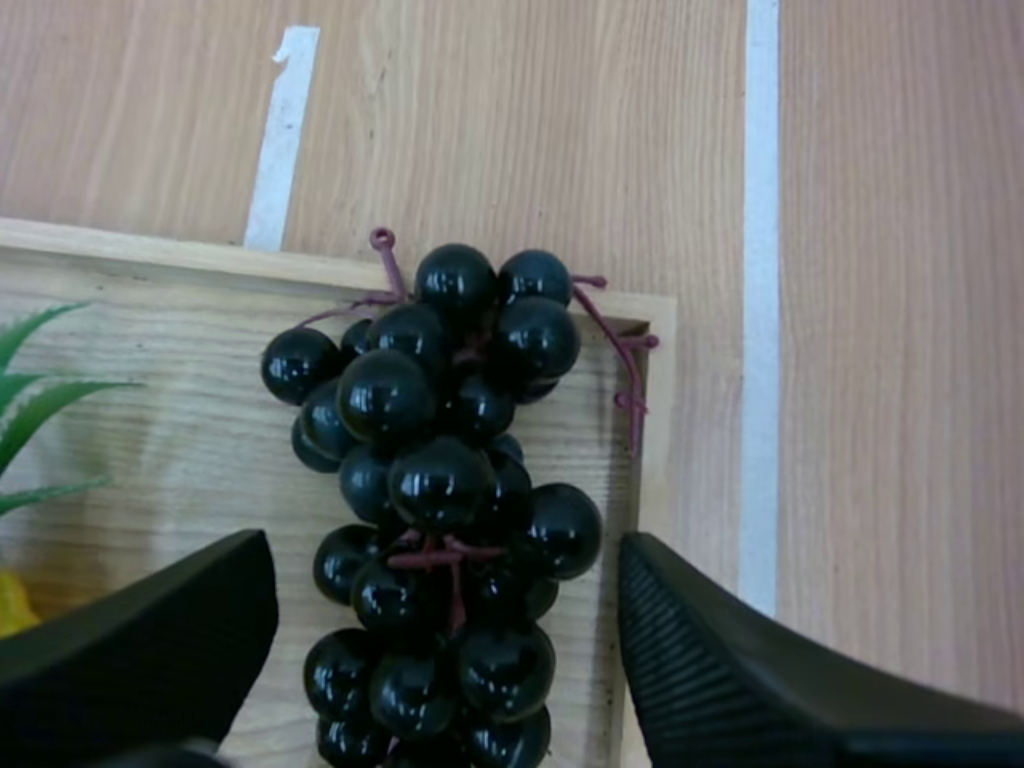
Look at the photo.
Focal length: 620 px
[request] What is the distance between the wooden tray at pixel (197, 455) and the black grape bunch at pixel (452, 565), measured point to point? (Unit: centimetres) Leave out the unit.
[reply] 8.8
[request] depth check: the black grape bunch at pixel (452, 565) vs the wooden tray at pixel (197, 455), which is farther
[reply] wooden tray
